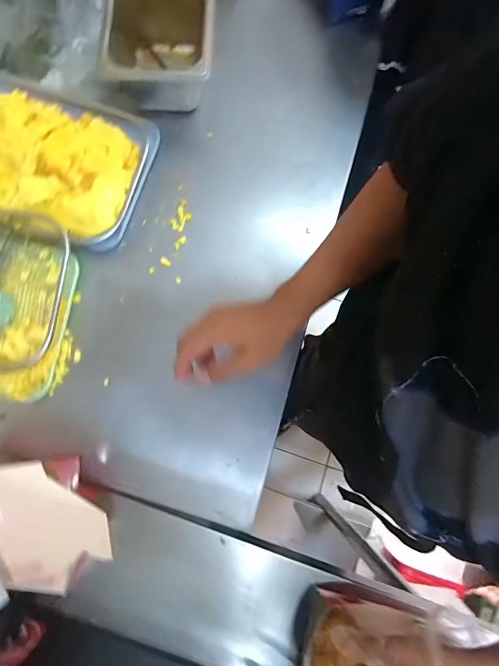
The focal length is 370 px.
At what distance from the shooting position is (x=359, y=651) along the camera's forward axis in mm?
413

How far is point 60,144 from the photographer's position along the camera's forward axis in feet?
1.624

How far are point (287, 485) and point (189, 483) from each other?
82.1cm

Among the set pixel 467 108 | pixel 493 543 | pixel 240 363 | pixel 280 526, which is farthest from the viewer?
pixel 280 526

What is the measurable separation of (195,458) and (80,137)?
473mm

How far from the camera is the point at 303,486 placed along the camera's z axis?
1230 mm

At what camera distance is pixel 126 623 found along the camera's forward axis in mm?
484

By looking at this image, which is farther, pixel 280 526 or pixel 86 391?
pixel 280 526

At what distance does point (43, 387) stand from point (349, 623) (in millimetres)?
484

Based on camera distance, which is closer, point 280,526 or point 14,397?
point 14,397

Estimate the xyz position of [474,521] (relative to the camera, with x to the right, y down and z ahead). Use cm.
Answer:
(17.1, 14.5, 29.4)

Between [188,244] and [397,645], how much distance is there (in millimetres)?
539

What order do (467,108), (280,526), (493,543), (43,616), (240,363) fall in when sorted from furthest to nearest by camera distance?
(280,526) → (467,108) → (43,616) → (240,363) → (493,543)

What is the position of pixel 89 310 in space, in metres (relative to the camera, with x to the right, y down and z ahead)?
(-0.231, -0.032, 0.518)

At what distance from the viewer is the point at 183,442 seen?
508mm

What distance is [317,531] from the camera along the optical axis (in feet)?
3.495

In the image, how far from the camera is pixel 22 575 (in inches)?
15.23

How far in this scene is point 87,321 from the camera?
1.690ft

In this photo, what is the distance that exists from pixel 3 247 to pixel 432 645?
2.288 ft

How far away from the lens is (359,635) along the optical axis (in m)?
0.427

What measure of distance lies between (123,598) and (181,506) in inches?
5.99

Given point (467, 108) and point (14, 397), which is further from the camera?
point (467, 108)

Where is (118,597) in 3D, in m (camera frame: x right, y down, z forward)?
(-0.177, 0.353, 0.492)
